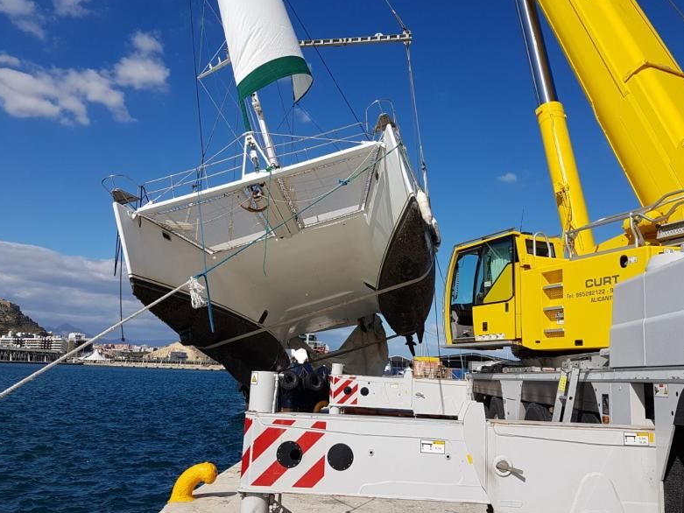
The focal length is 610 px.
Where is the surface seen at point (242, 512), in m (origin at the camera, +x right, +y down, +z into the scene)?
(-0.47, 1.21, 2.93)

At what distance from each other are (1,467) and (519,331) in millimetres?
9110

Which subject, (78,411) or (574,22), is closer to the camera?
(574,22)

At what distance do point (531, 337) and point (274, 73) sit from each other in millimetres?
7153

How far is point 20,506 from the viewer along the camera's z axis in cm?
804

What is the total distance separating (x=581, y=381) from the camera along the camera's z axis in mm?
4254

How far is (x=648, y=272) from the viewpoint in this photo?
3090 millimetres

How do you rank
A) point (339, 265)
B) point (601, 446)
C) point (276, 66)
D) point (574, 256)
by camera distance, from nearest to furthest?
point (601, 446) < point (574, 256) < point (276, 66) < point (339, 265)

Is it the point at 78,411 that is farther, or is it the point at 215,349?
the point at 78,411

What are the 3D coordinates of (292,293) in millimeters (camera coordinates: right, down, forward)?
(-1136, 864, 14314)

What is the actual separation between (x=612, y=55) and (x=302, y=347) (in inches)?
541

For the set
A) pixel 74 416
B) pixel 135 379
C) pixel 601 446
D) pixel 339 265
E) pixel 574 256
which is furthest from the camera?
pixel 135 379

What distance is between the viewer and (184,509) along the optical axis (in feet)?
18.8

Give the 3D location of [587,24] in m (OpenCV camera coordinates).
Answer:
(2.43, -2.29, 5.96)

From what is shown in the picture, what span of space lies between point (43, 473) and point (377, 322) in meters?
10.3

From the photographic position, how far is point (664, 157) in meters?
5.05

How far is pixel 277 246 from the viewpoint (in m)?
12.6

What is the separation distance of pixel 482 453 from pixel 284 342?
45.3 ft

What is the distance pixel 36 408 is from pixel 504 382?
20.5m

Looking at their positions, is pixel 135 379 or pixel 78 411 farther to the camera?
pixel 135 379

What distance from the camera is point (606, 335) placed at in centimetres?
488

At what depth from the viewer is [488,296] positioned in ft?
22.8

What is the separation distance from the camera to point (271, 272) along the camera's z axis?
13420 millimetres
